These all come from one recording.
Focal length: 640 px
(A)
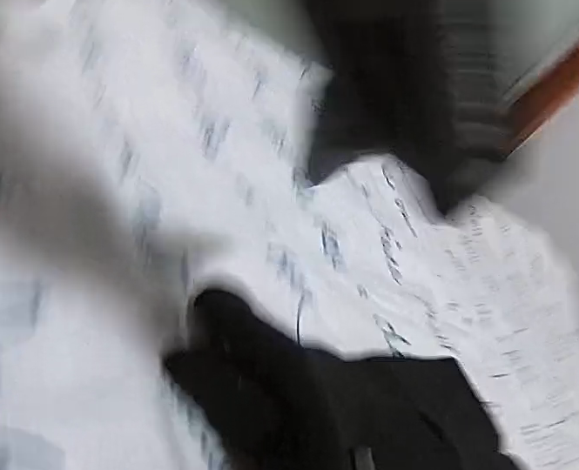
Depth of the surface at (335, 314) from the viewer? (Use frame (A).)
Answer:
238 mm
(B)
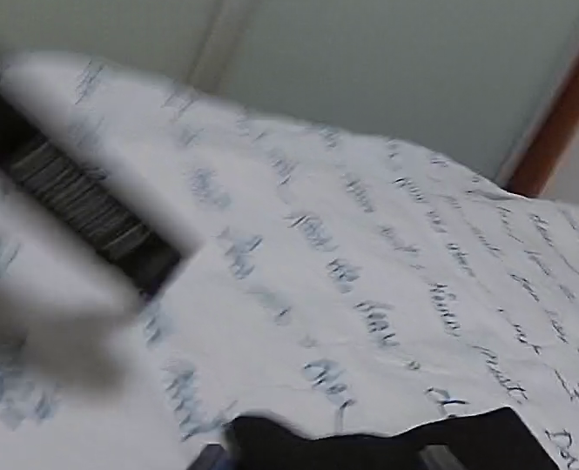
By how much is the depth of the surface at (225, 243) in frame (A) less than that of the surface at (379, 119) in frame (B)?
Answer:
776 mm
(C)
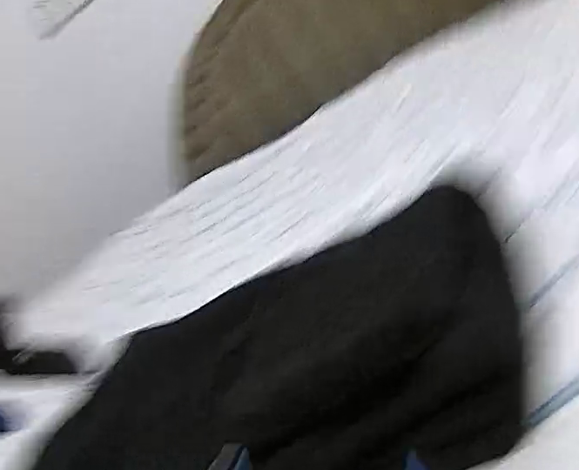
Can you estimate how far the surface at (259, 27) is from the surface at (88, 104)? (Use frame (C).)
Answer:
403 mm
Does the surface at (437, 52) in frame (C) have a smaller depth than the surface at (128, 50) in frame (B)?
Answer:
no
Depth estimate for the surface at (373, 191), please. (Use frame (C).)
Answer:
437 mm
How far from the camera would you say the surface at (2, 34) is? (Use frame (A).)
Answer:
193 mm
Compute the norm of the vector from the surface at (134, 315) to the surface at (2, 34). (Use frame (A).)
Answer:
113 mm
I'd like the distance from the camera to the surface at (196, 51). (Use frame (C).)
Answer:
1266 mm
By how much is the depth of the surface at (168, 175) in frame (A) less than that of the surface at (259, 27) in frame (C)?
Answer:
1027 mm
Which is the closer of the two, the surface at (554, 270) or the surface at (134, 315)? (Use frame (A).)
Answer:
the surface at (134, 315)
